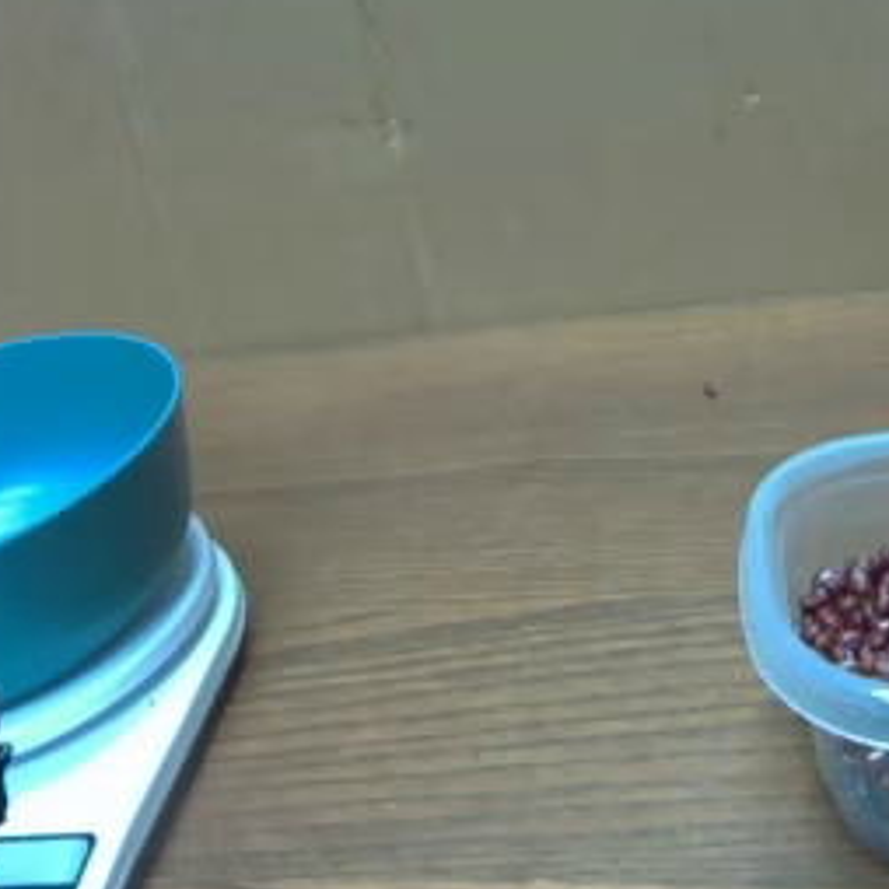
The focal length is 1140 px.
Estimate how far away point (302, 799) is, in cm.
34.6
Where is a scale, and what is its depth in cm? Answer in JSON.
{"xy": [110, 729], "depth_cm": 35.1}
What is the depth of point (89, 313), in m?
0.678
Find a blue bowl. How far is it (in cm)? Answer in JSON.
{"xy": [8, 572], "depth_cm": 31.3}
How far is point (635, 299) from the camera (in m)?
0.636
